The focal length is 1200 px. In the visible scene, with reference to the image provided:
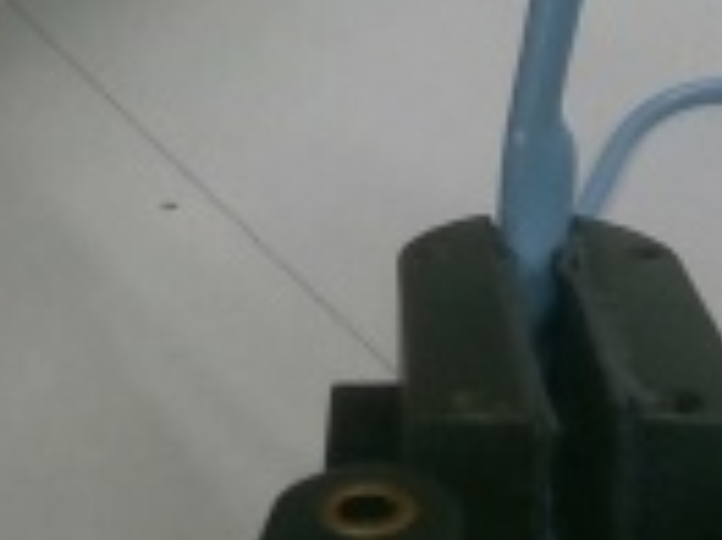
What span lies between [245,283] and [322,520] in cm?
16.4

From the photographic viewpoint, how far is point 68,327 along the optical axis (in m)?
0.234

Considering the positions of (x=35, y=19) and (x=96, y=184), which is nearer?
(x=96, y=184)

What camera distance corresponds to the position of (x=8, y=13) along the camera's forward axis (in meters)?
0.275

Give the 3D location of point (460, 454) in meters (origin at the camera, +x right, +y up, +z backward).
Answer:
(0.006, -0.012, -0.077)

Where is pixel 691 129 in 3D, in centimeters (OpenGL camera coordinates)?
(6.5, 2.8, -23.2)

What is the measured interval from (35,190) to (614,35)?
0.406 ft

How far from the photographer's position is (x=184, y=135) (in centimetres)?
25.1

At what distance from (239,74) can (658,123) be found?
88mm

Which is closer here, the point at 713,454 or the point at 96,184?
the point at 713,454

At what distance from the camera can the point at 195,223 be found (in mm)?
241

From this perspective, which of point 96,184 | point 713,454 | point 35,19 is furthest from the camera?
point 35,19

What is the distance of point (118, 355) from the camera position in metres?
0.229

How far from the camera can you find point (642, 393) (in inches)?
3.04

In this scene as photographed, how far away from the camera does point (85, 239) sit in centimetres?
24.3

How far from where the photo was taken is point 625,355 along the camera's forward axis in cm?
8.2

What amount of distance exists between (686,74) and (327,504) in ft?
0.615

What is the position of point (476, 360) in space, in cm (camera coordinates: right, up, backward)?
(0.8, -0.6, -8.3)

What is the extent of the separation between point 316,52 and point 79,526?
10.9cm

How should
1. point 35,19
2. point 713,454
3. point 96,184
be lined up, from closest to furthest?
point 713,454 → point 96,184 → point 35,19

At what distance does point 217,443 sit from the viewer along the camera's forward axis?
0.217 metres

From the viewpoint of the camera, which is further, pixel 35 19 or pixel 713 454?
pixel 35 19

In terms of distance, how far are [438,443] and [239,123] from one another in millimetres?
180
